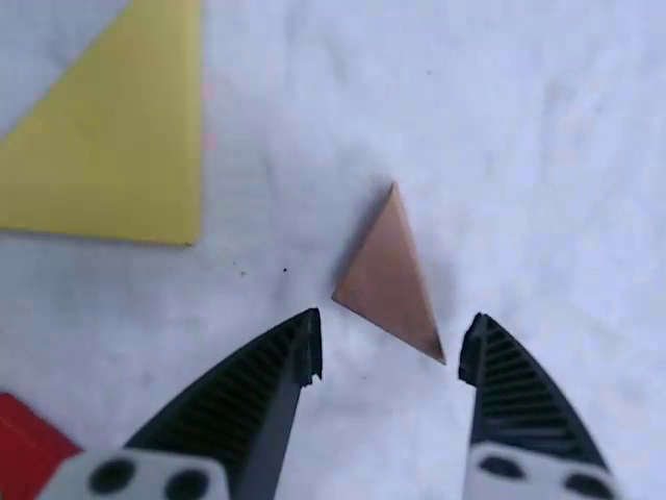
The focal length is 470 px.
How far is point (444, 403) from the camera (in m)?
0.159
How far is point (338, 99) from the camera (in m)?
0.129
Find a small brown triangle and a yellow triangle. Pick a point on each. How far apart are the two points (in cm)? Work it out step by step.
Small brown triangle: at (387, 257), depth ≈ 13.2 cm
Yellow triangle: at (102, 160), depth ≈ 13.1 cm
Offset across the image ≈ 8.3 cm
Depth offset = 13.2 - 13.1 = 0.1 cm
Total distance = sqrt(offset across the image^2 + depth offset^2) = sqrt(8.3^2 + 0.1^2) = 8.3 cm
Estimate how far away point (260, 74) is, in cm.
12.7
